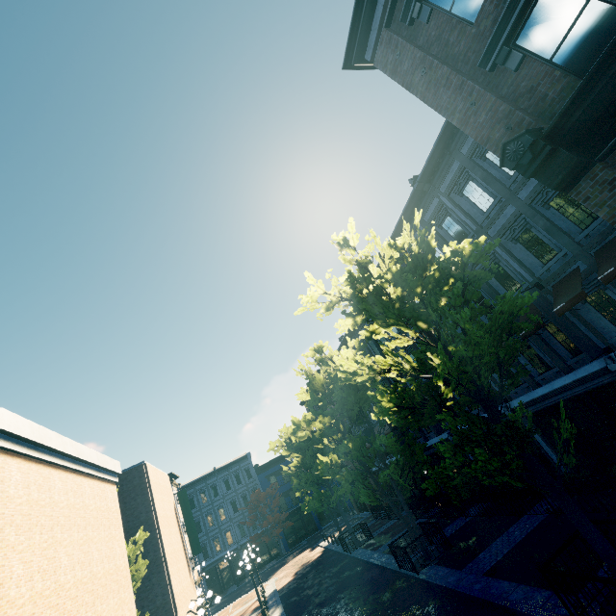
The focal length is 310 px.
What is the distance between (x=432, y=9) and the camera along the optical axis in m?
7.71

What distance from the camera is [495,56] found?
6676 millimetres

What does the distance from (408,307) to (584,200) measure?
3998 mm

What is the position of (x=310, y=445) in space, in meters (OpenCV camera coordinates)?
(0.20, 11.29, 25.36)

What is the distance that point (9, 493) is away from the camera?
823cm

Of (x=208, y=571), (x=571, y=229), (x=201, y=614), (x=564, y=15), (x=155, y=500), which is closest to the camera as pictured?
(x=564, y=15)

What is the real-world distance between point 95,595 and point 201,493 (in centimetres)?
3754

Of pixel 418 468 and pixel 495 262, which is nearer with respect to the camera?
pixel 495 262

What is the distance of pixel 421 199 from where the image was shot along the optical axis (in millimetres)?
14852

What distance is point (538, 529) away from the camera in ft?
36.3

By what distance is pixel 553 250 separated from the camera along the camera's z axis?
10711 millimetres

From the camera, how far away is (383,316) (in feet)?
27.9

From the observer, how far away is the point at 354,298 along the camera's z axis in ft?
28.2

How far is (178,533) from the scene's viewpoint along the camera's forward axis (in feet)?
80.8

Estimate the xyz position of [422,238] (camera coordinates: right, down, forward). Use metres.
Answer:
(2.95, -1.80, 7.96)

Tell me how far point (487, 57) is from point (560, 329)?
8386 mm

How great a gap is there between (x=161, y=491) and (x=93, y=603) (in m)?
14.8

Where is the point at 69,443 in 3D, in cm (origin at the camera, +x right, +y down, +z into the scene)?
(-907, 515, 1173)

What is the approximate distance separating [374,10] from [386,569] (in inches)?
915

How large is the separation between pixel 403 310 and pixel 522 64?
5738 mm

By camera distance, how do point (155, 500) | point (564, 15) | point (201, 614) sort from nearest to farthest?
1. point (564, 15)
2. point (201, 614)
3. point (155, 500)

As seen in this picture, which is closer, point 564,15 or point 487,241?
point 564,15

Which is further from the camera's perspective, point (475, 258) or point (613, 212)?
point (475, 258)
